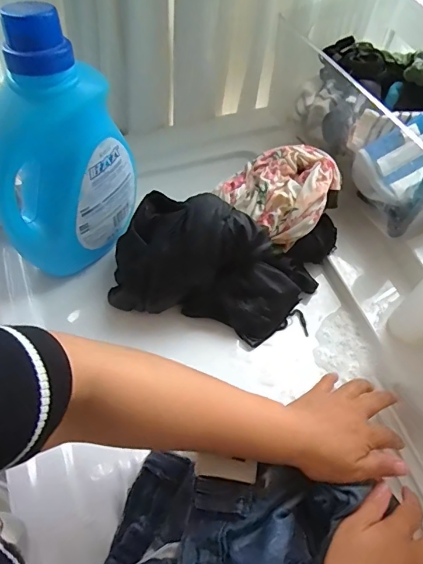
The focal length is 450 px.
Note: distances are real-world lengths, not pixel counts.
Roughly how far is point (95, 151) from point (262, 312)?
0.27 meters

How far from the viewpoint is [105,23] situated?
56.8cm

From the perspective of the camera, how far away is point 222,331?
0.56 m

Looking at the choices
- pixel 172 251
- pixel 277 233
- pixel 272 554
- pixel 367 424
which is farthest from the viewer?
pixel 277 233

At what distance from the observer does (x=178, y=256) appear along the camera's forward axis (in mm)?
502

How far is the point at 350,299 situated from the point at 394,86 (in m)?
0.34

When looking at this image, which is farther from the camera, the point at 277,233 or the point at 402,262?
the point at 402,262

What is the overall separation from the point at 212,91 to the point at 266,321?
41.6 centimetres

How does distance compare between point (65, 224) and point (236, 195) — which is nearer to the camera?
point (65, 224)

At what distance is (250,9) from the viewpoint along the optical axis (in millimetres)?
629

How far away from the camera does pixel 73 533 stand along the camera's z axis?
427 mm

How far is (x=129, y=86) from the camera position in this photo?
26.97 inches

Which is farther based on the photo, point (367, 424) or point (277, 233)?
point (277, 233)

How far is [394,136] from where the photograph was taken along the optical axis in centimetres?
59.3

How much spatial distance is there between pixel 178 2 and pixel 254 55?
0.510ft

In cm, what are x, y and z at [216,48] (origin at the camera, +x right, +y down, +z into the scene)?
(0.7, -35.0, 67.5)

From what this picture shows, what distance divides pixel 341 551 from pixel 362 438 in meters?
0.10

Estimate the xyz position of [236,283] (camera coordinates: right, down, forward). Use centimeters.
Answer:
(3.0, 0.2, 54.0)

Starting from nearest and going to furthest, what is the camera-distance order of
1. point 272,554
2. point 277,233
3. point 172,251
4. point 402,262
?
1. point 272,554
2. point 172,251
3. point 277,233
4. point 402,262

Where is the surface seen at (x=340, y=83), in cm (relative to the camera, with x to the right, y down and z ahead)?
(19.3, -29.6, 67.0)

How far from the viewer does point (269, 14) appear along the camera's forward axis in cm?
64.2

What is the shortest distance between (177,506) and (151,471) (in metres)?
0.04

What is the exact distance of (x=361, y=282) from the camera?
71.7cm
